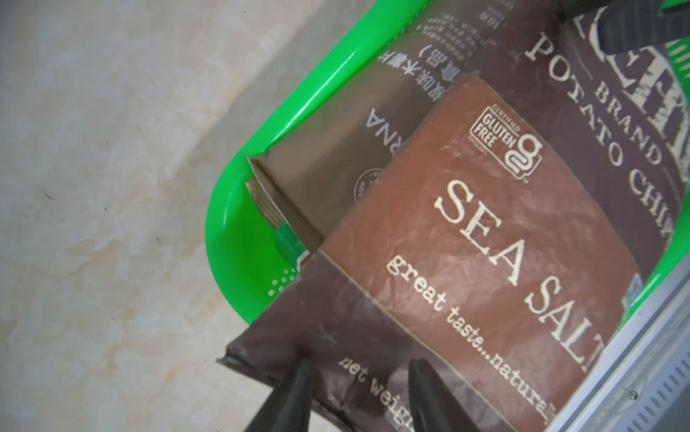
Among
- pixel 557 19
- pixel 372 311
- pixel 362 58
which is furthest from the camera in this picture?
pixel 362 58

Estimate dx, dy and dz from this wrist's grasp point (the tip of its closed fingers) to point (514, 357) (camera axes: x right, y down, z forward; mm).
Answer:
(68, 1, 6)

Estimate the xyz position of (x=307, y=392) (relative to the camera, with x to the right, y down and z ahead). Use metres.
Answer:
(-0.016, 0.054, 0.084)

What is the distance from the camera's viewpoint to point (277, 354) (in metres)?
0.089

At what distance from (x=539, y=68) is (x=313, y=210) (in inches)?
4.89

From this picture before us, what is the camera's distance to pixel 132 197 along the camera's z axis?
0.764 feet

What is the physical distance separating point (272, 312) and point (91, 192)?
0.882 feet

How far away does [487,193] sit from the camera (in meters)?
0.102

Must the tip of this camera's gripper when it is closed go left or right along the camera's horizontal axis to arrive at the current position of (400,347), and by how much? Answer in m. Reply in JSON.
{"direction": "right", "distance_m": 0.018}

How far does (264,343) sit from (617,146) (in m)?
0.186

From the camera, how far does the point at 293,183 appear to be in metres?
0.138

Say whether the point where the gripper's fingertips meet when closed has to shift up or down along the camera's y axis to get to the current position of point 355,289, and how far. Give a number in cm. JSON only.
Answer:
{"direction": "up", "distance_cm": 2.9}

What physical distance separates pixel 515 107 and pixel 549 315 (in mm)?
86

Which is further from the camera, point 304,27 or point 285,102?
point 304,27

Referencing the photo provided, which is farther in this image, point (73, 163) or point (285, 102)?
point (73, 163)

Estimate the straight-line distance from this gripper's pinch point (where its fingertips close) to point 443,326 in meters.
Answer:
0.038

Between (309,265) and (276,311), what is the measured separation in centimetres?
2.0

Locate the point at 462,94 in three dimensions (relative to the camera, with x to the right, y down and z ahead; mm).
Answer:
(47, -52, 102)

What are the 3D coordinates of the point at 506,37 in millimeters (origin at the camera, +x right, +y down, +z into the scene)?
(69, -80, 109)

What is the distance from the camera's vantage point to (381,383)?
0.093 meters

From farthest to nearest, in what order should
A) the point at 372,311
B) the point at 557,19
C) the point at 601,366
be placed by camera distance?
1. the point at 601,366
2. the point at 557,19
3. the point at 372,311

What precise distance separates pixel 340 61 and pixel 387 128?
0.055 m

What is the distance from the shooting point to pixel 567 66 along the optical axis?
0.113 meters

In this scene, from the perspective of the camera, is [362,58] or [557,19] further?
[362,58]

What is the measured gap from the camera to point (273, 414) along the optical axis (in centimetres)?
6.4

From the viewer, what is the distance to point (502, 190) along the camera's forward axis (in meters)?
0.103

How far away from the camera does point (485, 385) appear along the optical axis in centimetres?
9.8
